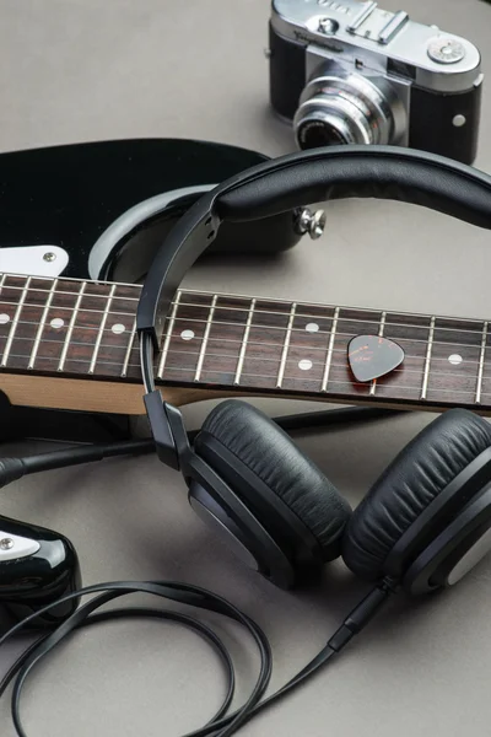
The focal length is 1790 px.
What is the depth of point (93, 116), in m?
1.071
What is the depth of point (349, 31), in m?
0.964
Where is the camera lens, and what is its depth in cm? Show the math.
Location: (345, 109)
Opposite edges: (295, 114), (400, 106)
Size in the image = √((400 − 295)² + (114 − 106)²) = 105 px
True size ≈ 5.7 cm
Distance from the camera = focal length × true size ÷ size in the image = 1790 × 5.7 ÷ 105 = 97.2 cm
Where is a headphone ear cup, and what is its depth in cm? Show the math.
Location: (275, 480)
Opposite edges: (212, 410), (339, 554)
Size in the image = √((339 − 212)² + (554 − 410)²) = 192 px
True size ≈ 8.2 cm
Distance from the camera = focal length × true size ÷ size in the image = 1790 × 8.2 ÷ 192 = 76.4 cm
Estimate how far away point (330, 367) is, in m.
0.833
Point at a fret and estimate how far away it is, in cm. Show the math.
Location: (42, 324)
Opposite edges: (30, 367), (55, 279)
Size in the image = √((55 − 30)² + (367 − 279)²) = 91 px
True size ≈ 4.4 cm
Distance from the camera = focal length × true size ÷ size in the image = 1790 × 4.4 ÷ 91 = 86.5 cm
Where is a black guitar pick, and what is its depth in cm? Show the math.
Location: (373, 356)
Opposite edges: (347, 358), (403, 354)
Size in the image = √((403 − 347)² + (358 − 354)²) = 56 px
True size ≈ 2.6 cm
Distance from the camera = focal length × true size ÷ size in the image = 1790 × 2.6 ÷ 56 = 83.1 cm
